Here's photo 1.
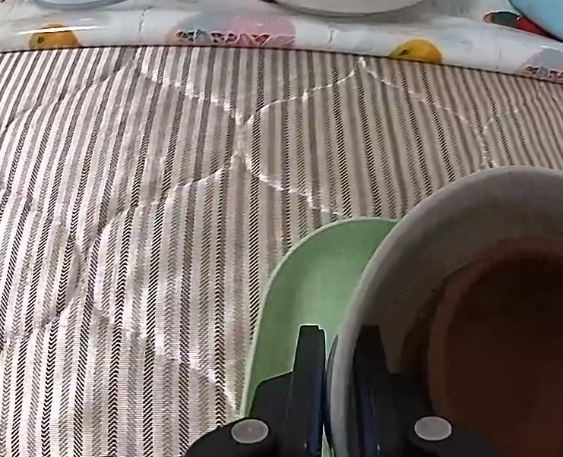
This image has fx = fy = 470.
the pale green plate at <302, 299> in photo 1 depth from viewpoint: 16.2 cm.
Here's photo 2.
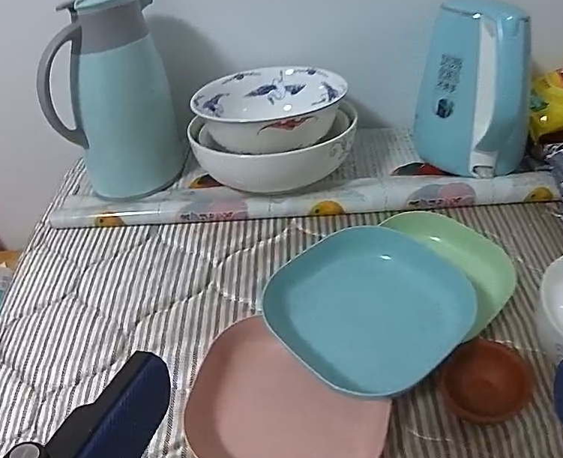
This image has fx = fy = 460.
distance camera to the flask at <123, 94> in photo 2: 47.8 cm.
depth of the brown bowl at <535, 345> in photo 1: 11.3 cm.
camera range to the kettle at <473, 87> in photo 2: 45.3 cm.
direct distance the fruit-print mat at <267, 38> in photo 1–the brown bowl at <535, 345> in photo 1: 24.3 cm.
